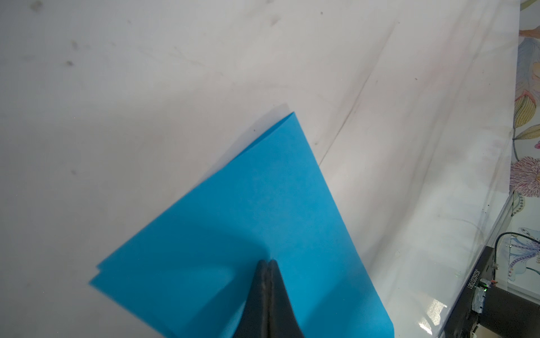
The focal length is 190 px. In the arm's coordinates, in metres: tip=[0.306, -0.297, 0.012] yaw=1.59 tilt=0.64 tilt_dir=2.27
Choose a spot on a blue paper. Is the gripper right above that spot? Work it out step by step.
Blue paper: pixel (261, 211)
Going straight down, the gripper lands at: (261, 269)
Error right in the picture ≈ 0.000 m
Error up in the picture ≈ 0.029 m
Picture right, in the arm's axes = (cos(yaw), sin(yaw)) = (cos(1.59), sin(1.59)) = (-0.019, 1.000)
Picture up, in the arm's axes = (-sin(yaw), cos(yaw)) = (-1.000, -0.019)
Move = error right * picture right + error up * picture up = 0.000 * (-0.019, 1.000) + 0.029 * (-1.000, -0.019) = (-0.029, -0.001) m
Target = tip + move = (0.306, -0.297) + (-0.029, -0.001) = (0.277, -0.298) m
Length of the move = sqrt((-0.029)^2 + (-0.001)^2) = 0.029 m
Lined up (within 0.02 m)? 0.029 >= 0.02, so no
